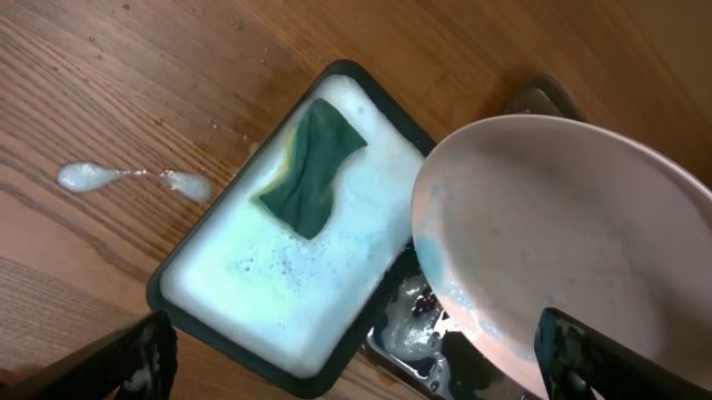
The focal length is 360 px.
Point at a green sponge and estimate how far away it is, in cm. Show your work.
Position in the image: (314, 167)
Edges: (285, 222), (342, 116)
Span in pixels = sqrt((342 - 285)**2 + (222 - 116)**2) = 120 px
Actual span ~ 11.5 cm
Depth = focal length * actual span / span in pixels = 360 * 11.5 / 120 = 34.5 cm
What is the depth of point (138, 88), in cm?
29.8
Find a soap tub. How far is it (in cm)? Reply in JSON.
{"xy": [156, 295], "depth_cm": 30.4}
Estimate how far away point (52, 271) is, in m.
0.282
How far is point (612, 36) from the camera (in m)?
0.506
